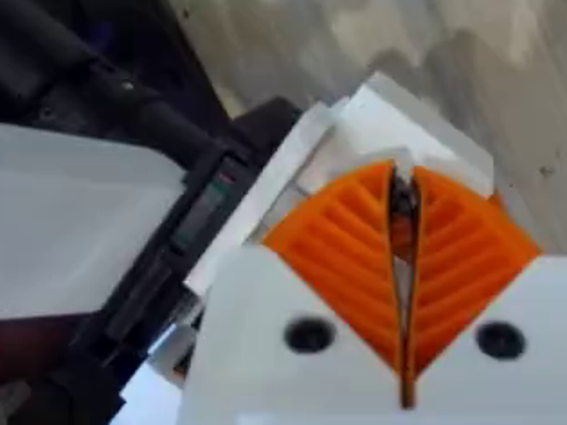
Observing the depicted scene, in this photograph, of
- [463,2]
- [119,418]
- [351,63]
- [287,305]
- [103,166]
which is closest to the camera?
[287,305]

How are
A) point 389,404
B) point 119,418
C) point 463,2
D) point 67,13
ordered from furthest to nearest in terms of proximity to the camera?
point 463,2, point 67,13, point 119,418, point 389,404

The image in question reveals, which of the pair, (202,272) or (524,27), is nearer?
(202,272)

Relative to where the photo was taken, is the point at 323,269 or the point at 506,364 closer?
the point at 506,364

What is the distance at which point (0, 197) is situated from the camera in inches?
6.95

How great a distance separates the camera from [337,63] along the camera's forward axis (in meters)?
0.389

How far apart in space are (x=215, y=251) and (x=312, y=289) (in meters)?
0.085

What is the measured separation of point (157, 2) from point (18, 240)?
27.2 centimetres

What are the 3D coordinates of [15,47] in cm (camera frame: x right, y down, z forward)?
(-8.7, -5.4, 22.8)

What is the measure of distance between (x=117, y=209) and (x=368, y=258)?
0.297 feet

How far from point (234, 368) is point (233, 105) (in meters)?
0.323

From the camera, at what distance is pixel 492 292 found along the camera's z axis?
0.131 m

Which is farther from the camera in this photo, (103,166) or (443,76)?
(443,76)

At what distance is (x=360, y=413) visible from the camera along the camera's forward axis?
0.347 feet

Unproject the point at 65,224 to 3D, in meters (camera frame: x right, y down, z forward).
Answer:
(-0.059, 0.003, 0.195)

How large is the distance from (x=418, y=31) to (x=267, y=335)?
0.925 ft

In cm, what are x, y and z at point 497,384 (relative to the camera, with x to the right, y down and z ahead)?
(3.5, 2.8, 10.7)

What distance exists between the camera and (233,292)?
0.135m

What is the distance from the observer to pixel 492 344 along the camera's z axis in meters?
0.120

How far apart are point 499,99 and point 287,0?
138 mm

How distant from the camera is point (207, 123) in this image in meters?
0.417

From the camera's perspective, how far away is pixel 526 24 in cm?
33.8

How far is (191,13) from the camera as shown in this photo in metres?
0.415
